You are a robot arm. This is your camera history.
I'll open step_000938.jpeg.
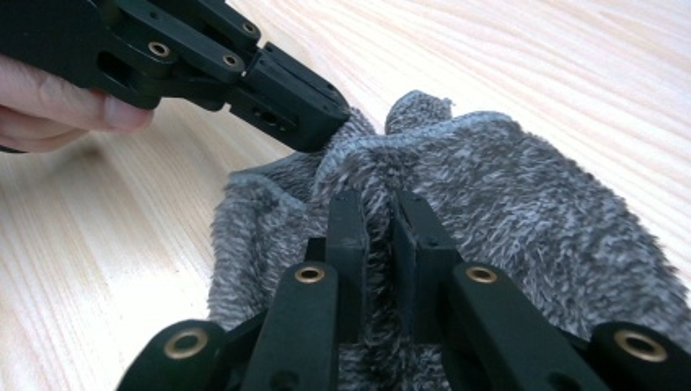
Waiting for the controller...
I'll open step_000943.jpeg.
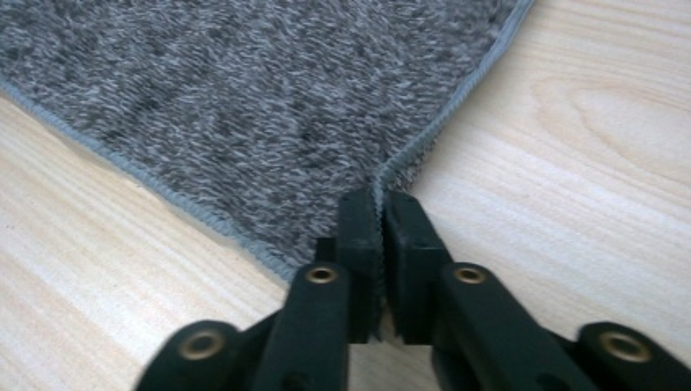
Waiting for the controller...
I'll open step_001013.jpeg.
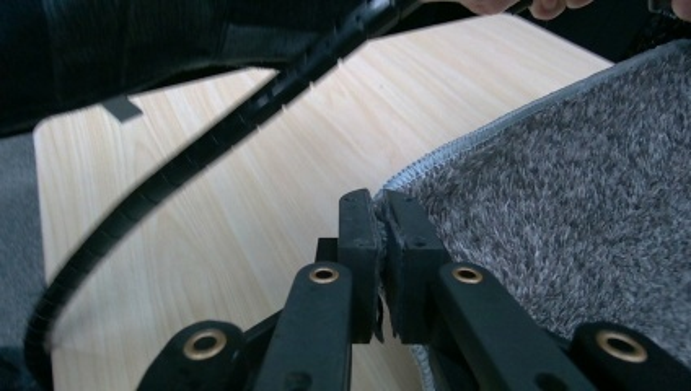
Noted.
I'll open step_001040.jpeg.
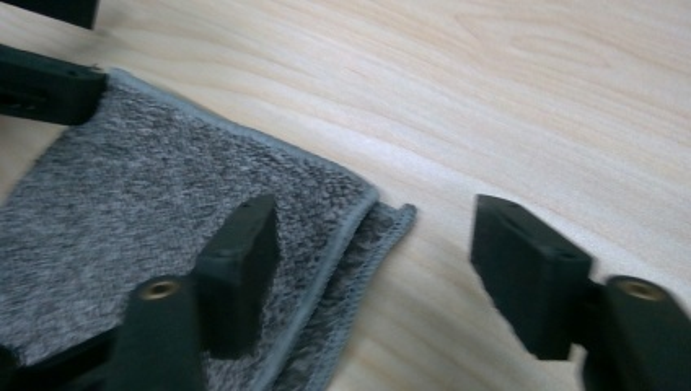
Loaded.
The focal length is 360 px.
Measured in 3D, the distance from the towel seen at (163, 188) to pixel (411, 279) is 9.6 cm.
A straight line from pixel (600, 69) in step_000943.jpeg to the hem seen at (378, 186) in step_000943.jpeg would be 10.3 cm long.
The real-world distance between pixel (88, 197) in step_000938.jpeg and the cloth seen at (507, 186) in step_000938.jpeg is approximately 19.4 cm.
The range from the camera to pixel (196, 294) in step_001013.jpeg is 20.9 cm.
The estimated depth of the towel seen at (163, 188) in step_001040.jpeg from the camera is 13.2 cm.
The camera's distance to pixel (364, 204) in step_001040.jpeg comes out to 10.6 cm.
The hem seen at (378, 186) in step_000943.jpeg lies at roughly 9.8 cm from the camera.
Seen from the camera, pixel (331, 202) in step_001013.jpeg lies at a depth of 26.1 cm.
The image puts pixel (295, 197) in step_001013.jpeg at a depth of 26.3 cm.
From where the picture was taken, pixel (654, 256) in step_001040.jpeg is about 11.0 cm away.
